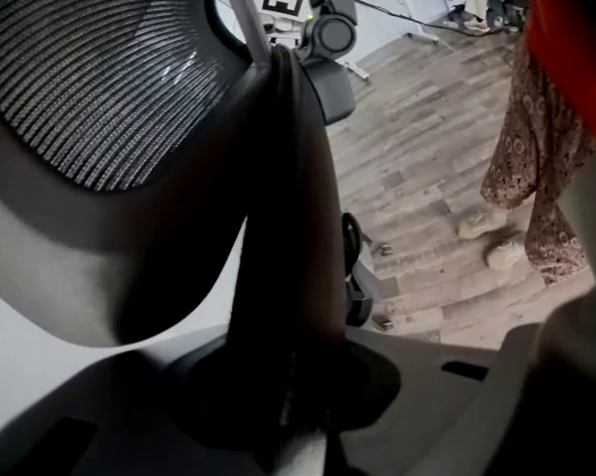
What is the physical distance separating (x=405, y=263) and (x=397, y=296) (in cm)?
17.5

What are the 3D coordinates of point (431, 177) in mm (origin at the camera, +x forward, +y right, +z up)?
(849, 776, 346)

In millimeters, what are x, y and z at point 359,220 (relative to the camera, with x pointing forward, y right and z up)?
(1079, 397, 112)

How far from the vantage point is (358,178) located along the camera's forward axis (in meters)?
1.164

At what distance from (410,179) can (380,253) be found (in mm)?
484

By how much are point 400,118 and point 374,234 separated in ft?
3.010

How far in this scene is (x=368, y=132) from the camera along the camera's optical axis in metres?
1.202

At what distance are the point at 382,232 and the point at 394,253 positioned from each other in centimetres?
14.1

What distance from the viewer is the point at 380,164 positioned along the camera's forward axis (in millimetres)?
1081

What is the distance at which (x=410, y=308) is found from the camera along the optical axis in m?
0.757

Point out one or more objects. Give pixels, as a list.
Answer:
- mesh backrest (86, 86)

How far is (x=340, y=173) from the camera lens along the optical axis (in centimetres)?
127.5

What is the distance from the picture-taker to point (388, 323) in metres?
0.804

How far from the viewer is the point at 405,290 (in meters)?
0.802

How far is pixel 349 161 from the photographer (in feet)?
4.107
